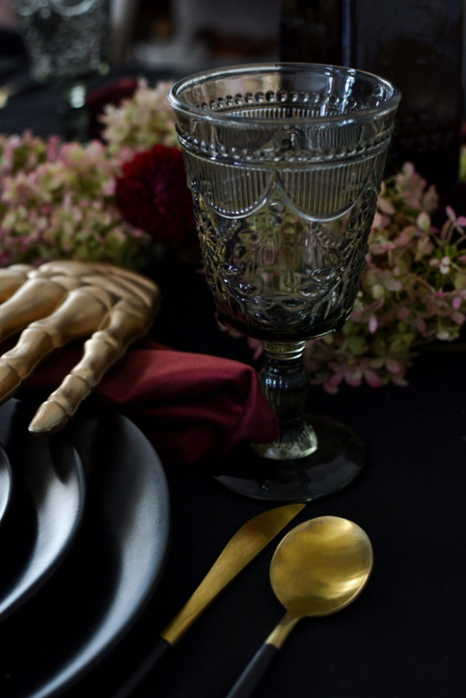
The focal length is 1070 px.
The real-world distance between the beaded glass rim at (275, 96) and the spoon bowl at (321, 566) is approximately 18.7cm.
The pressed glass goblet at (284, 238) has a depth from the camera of 38.5cm.
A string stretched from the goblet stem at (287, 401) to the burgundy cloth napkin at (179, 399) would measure 4.4cm.
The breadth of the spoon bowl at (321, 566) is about 3.8cm.
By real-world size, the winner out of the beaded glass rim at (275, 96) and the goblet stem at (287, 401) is the beaded glass rim.
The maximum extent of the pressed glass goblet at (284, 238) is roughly 16.1cm.
